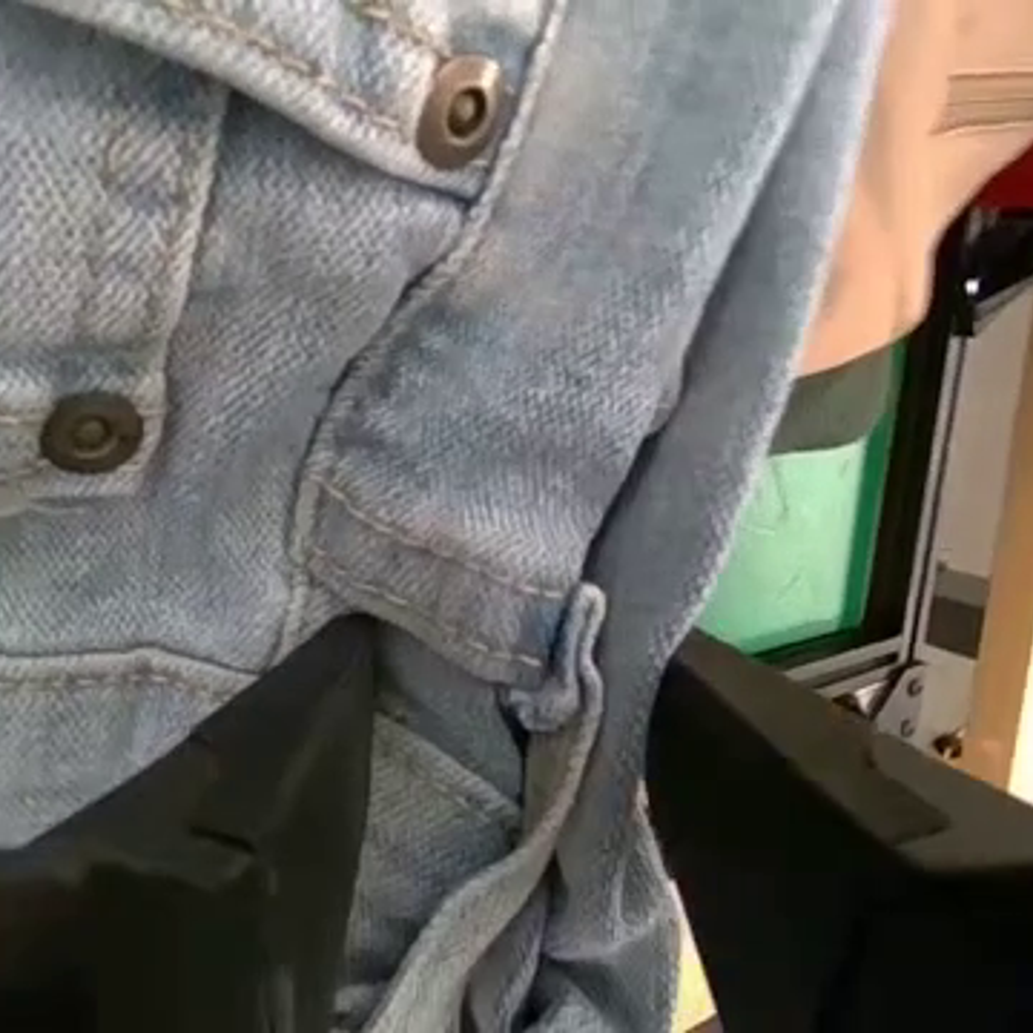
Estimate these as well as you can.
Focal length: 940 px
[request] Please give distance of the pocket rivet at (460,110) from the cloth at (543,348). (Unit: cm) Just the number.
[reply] 2.7
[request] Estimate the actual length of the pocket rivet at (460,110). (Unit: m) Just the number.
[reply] 0.012
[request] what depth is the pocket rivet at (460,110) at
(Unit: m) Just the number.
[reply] 0.098
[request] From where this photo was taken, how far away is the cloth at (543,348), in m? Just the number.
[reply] 0.101
